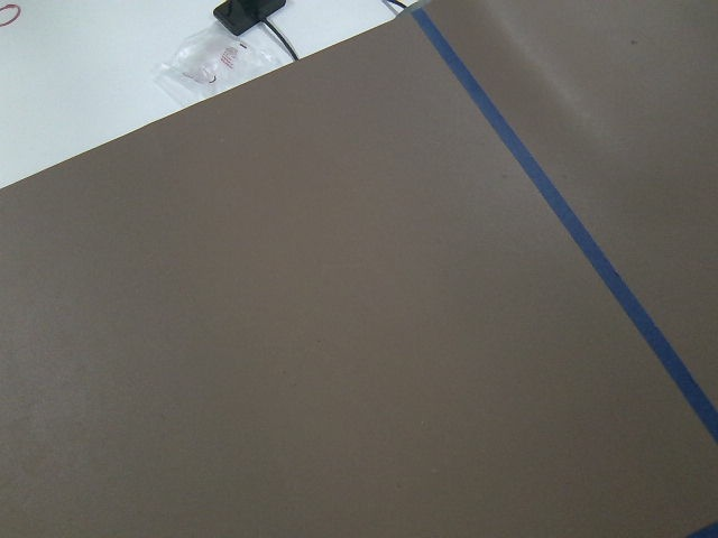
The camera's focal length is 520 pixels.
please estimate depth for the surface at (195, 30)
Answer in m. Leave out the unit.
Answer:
0.599
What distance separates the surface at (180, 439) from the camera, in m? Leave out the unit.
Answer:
0.311
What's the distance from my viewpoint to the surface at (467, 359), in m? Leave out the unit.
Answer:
0.306
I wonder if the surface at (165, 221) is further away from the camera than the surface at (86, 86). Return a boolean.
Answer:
false
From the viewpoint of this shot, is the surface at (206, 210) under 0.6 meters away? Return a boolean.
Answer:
true
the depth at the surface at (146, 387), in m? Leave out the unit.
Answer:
0.327
